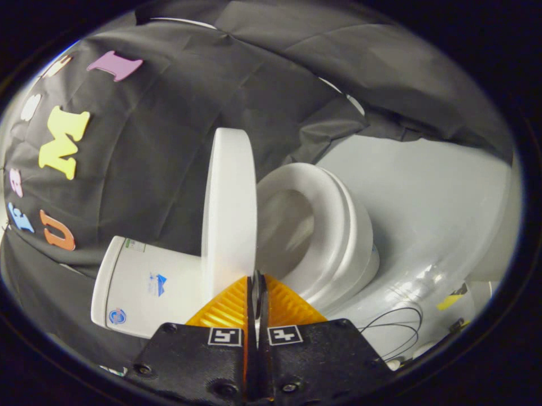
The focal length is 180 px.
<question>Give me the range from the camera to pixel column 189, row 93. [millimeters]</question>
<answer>Roughly 622 millimeters.</answer>
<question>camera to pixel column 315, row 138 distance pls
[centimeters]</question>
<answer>Roughly 95.5 centimeters.</answer>
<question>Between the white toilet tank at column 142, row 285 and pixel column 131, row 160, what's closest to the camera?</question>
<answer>The white toilet tank at column 142, row 285.</answer>
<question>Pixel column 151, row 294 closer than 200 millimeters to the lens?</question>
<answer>No.</answer>
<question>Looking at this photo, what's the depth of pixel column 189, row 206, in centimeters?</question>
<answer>Roughly 94.4 centimeters.</answer>
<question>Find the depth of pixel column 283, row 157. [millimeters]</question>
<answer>Roughly 1026 millimeters.</answer>
